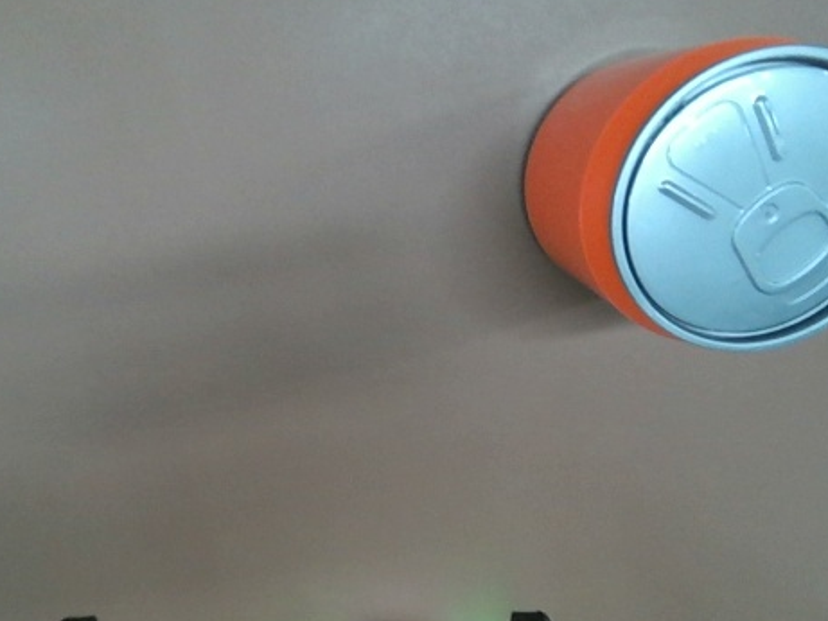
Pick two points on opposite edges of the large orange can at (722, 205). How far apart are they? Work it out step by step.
Actual size ≈ 16.8 cm
Opposite edges: (722, 42), (722, 347)
Size in the image = 347 - 42 = 305 px
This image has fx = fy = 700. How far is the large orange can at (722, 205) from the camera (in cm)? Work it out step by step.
Distance from the camera = focal length · actual size / size in the image = 700 · 16.8 / 305 = 38.6 cm
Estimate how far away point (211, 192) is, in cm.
57.9
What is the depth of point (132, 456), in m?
0.670
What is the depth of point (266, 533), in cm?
69.6
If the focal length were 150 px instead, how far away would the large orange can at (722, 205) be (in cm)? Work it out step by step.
Distance from the camera = focal length · actual size / size in the image = 150 · 16.8 / 305 = 8.3 cm
